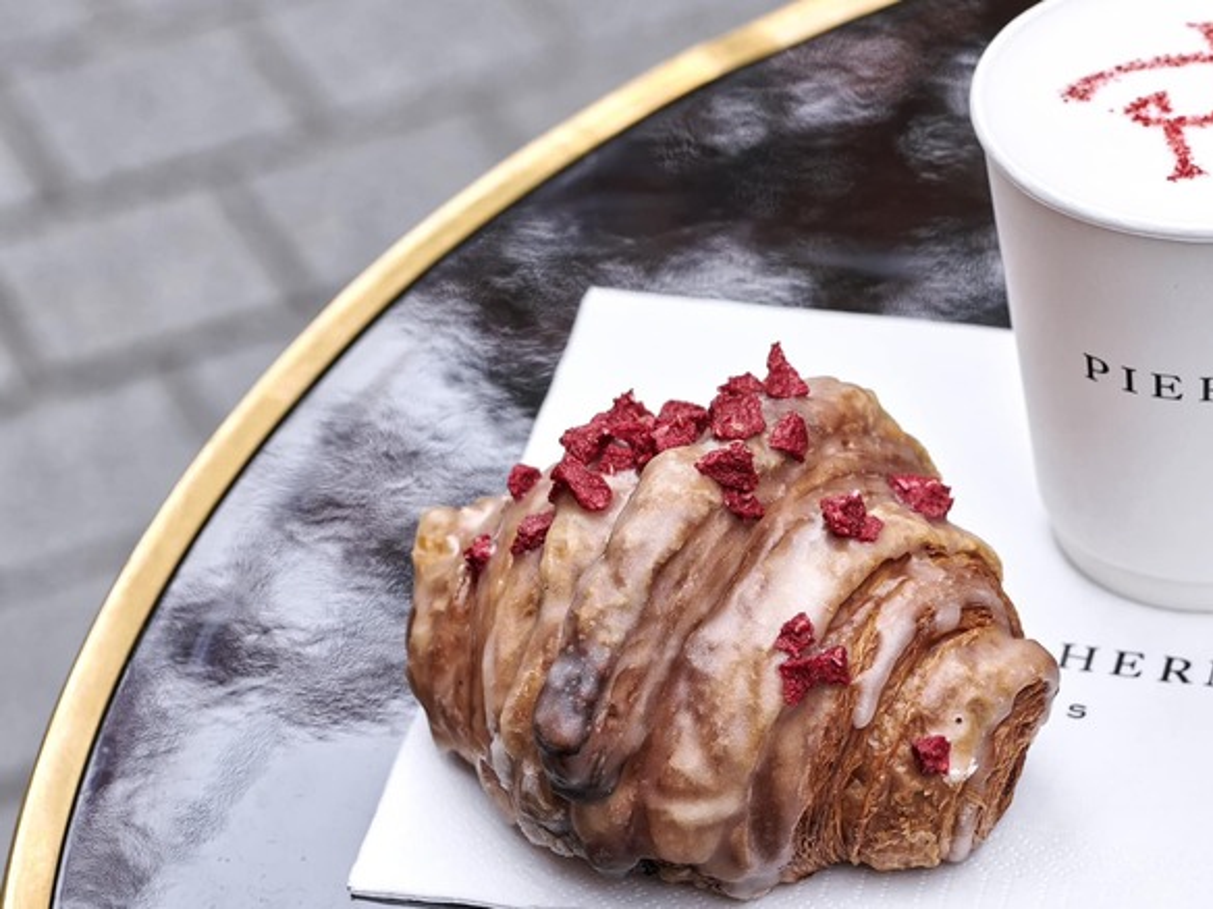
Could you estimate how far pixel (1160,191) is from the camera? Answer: 65.2cm
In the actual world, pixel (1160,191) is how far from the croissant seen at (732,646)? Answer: 11.3cm
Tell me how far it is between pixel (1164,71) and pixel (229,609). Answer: 22.8cm
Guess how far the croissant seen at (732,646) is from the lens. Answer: 64.6cm
